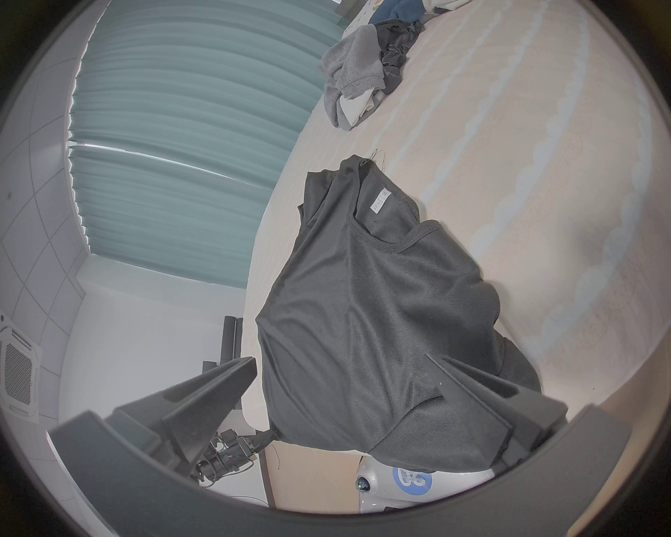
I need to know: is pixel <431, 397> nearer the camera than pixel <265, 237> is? yes
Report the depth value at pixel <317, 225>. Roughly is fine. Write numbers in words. thirty-four centimetres
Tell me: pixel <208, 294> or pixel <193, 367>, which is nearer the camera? pixel <193, 367>
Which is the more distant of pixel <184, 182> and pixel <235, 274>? pixel <235, 274>
